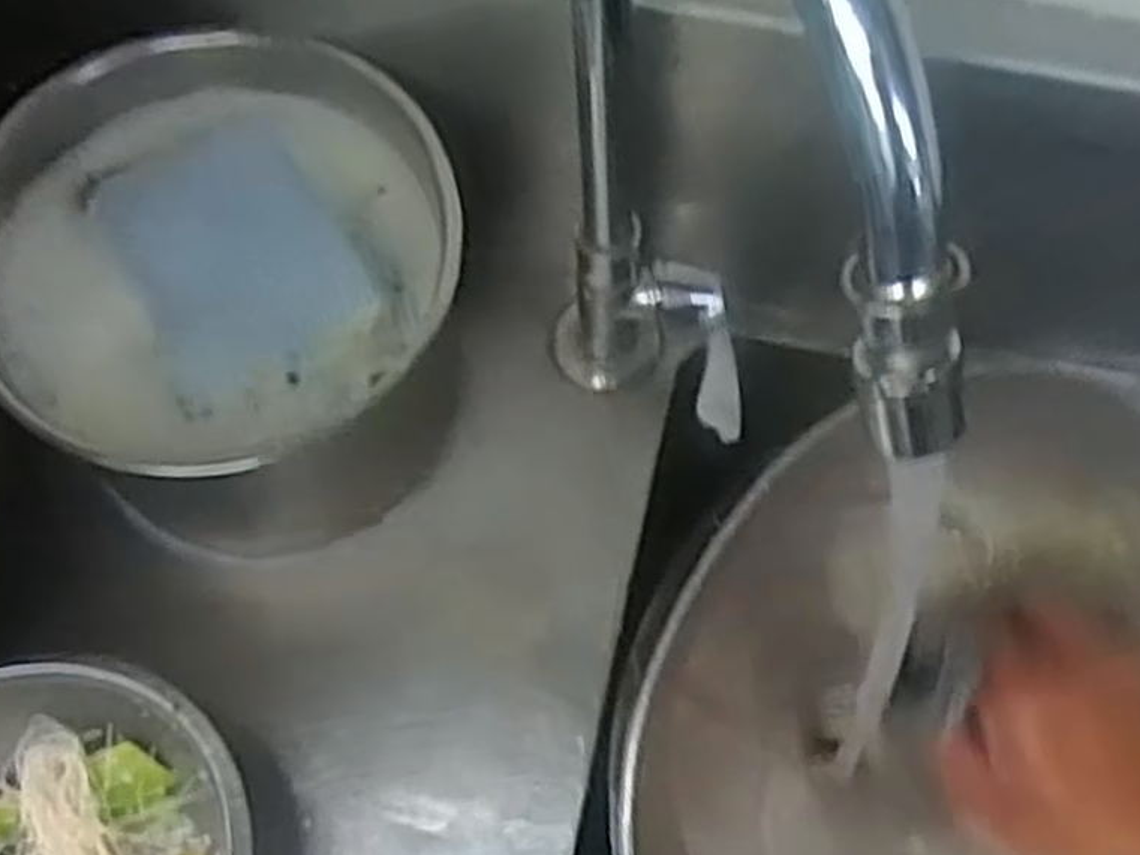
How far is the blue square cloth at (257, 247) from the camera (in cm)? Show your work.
Endpoints: (176, 141), (296, 387)
Real span ≈ 9.8 cm
Span in pixels = √((296 - 176)² + (387 - 141)²) = 274 px
Focal length ≈ 1160 px
Depth = focal length · real span / span in pixels = 1160 · 9.8 / 274 = 41.5 cm
